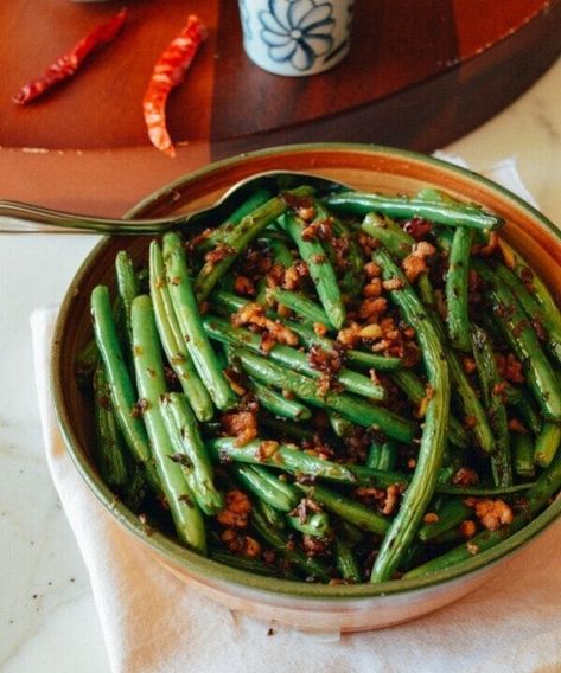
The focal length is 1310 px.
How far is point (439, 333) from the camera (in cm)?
39.8
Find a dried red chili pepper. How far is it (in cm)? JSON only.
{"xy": [170, 81], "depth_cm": 53.7}
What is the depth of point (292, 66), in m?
0.54
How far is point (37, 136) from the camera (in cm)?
52.1
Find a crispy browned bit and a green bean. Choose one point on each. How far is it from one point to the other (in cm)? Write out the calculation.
Crispy browned bit: pixel (263, 326), depth ≈ 39.7 cm
Green bean: pixel (429, 428), depth ≈ 37.7 cm
Difference across the image ≈ 5.6 cm
Depth difference = 39.7 - 37.7 = 2.0 cm
Distance = √(difference across the image² + depth difference²) = √(5.6² + 2.0²) = 5.9 cm
